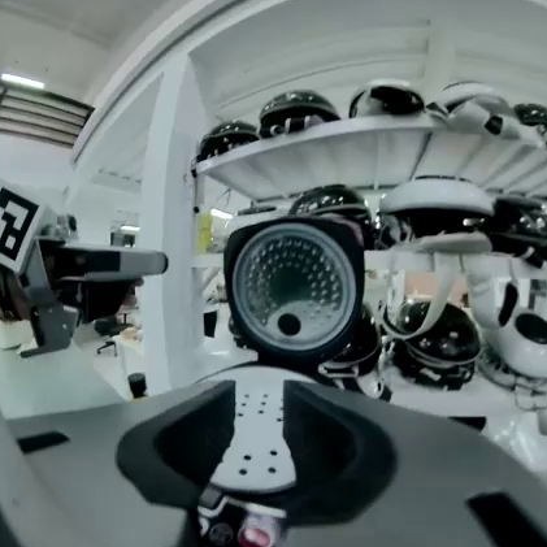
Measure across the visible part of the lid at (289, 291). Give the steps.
Physical size ~ 25.6 cm
Edge pixels: (226, 291), (363, 291)
Apparent size = 363 - 226 = 137 px
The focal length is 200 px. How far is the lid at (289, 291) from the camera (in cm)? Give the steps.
Distance from the camera = focal length * physical size / apparent size = 200 * 25.6 / 137 = 37.4 cm
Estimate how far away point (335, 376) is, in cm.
58.9
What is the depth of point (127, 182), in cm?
259.3
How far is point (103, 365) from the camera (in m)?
2.19
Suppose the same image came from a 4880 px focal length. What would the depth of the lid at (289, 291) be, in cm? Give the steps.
Distance from the camera = focal length * physical size / apparent size = 4880 * 25.6 / 137 = 911.9 cm
